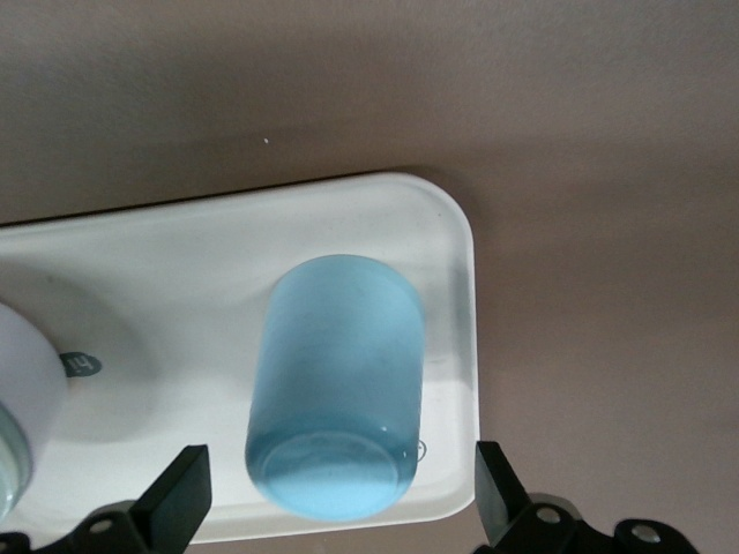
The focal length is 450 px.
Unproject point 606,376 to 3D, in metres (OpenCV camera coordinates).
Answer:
(0.126, 0.051, 0.239)

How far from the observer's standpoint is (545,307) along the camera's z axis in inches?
8.53

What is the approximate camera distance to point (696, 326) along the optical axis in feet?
0.731

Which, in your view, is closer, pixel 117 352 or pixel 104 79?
pixel 104 79

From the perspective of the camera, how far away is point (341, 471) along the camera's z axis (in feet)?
0.447

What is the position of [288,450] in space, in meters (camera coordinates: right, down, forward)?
(-0.026, 0.051, 0.134)

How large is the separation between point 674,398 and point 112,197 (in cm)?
30.2

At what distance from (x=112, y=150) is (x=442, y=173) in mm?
133

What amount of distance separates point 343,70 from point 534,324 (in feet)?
0.480

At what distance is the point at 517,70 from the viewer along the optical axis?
164mm

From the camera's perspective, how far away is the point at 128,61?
0.162 m

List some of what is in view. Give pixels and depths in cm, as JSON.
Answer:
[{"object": "cream tray", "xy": [445, 231], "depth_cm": 19.4}, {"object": "blue cup", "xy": [335, 387], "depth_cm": 14.2}]

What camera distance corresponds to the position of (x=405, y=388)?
0.157 meters

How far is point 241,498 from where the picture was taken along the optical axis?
0.935ft

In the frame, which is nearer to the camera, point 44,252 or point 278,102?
point 278,102

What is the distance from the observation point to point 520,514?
10.8 centimetres

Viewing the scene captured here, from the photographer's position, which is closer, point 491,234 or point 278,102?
point 278,102

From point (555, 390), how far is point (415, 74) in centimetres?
17.8
